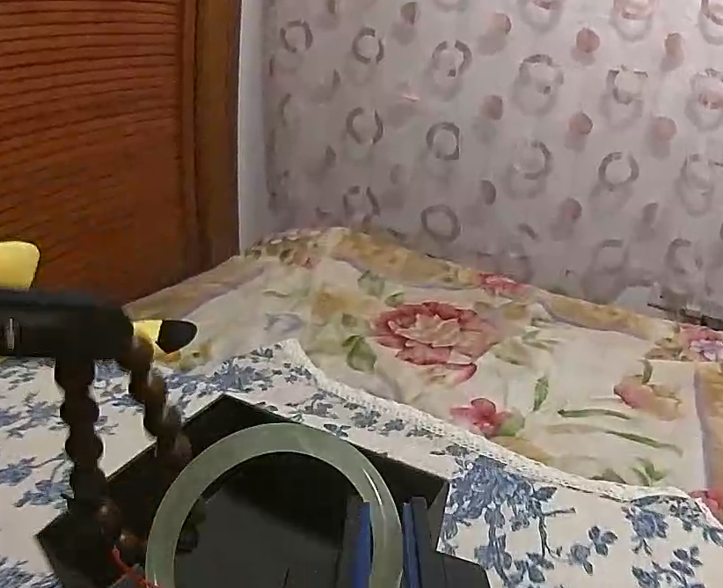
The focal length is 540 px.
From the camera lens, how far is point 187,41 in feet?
3.808

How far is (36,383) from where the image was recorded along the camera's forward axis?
14.96 inches

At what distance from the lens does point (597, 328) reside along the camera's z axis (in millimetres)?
1149

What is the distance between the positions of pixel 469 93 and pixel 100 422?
72.97 inches

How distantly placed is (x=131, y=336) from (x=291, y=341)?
77.9cm

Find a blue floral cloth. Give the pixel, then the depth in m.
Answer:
[608,579], 0.227 m

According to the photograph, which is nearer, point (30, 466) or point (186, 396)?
point (30, 466)

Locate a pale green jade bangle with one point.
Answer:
[247, 443]

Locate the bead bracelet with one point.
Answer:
[77,429]

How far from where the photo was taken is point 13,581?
0.683 ft

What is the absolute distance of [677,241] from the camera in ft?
5.714

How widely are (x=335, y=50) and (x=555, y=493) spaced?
2.064 m

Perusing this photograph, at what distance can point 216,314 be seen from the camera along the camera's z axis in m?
1.032

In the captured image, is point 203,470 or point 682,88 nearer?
point 203,470

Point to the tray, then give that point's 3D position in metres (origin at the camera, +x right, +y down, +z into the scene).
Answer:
(292, 518), at (-0.036, 0.111, 0.254)

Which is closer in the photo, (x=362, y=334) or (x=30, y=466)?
(x=30, y=466)

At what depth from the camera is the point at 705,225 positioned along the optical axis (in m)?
1.671

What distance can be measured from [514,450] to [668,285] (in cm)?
143.1

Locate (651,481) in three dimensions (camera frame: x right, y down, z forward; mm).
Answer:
(427, 263, 679)

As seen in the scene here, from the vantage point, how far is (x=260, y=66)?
7.080 feet

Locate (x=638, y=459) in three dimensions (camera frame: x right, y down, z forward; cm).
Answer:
(42.7, 24.3, 72.9)
